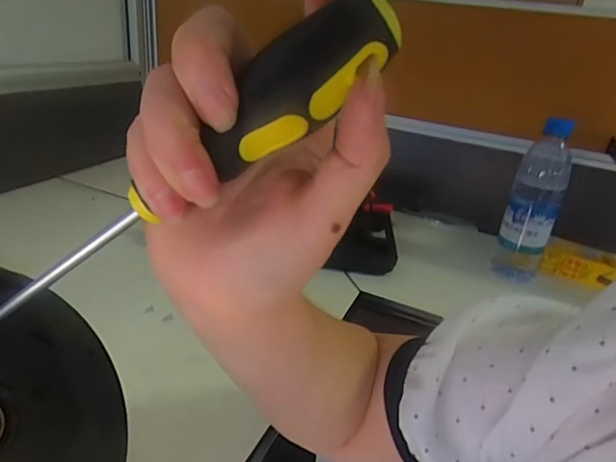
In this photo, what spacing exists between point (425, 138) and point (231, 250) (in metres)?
0.649

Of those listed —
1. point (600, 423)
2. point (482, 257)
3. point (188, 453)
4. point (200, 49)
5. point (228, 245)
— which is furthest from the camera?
point (482, 257)

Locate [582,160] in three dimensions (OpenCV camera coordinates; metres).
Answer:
(0.405, -0.105, 0.676)

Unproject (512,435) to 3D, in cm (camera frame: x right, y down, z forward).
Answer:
(10.8, 10.8, 24.2)

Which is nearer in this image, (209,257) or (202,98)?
(202,98)

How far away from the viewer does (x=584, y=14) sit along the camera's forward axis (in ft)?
2.002

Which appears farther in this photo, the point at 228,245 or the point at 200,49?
the point at 228,245

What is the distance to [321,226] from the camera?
0.155 m

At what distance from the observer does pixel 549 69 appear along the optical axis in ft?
2.172

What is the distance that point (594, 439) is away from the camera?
0.711 ft

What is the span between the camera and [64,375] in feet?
0.796

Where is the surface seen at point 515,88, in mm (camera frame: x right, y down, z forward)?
(306, -210, 678)

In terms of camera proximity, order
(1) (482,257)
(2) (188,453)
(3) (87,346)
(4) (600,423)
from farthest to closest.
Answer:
(1) (482,257) → (2) (188,453) → (3) (87,346) → (4) (600,423)

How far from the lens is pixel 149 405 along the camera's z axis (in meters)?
0.354

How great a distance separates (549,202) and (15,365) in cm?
59.6

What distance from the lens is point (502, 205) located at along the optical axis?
73.9 centimetres

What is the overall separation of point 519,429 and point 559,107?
25.34 inches

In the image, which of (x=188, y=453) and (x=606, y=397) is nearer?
(x=606, y=397)

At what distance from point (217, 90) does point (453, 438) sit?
24.2cm

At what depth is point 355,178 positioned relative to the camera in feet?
0.492

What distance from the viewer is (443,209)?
0.768 meters

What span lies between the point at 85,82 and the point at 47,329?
728mm

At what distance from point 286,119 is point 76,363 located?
0.193 metres
